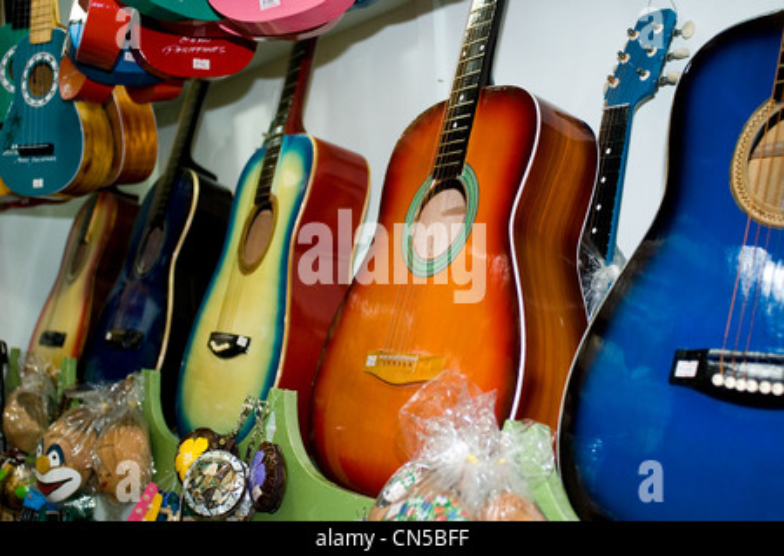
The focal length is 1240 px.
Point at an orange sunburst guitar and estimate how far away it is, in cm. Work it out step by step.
Pixel: (84, 276)
Edges: (47, 359), (119, 194)
Size in the image = √((119 - 47)² + (359 - 194)²) = 180 px
Real size ≈ 38.0 cm
Distance from the camera = focal length · real size / size in the image = 1240 · 38.0 / 180 = 261.8 cm
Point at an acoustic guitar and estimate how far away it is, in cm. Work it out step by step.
Pixel: (276, 269)
Edges: (227, 429), (314, 39)
Size in the image = √((314 - 227)² + (429 - 39)²) = 400 px
Real size ≈ 66.0 cm
Distance from the camera = focal length · real size / size in the image = 1240 · 66.0 / 400 = 204.6 cm
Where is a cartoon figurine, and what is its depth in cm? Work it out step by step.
Pixel: (67, 455)
Edges: (51, 501), (82, 406)
Size in the image = √((82 - 51)² + (501 - 406)²) = 100 px
Real size ≈ 16.1 cm
Distance from the camera = focal length · real size / size in the image = 1240 · 16.1 / 100 = 199.6 cm
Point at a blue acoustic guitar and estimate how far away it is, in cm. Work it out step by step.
Pixel: (164, 269)
Edges: (122, 377), (206, 84)
Size in the image = √((206 - 122)² + (377 - 84)²) = 305 px
Real size ≈ 57.1 cm
Distance from the camera = focal length · real size / size in the image = 1240 · 57.1 / 305 = 232.1 cm
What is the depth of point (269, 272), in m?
2.020
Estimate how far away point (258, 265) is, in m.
2.048
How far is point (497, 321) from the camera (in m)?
1.632
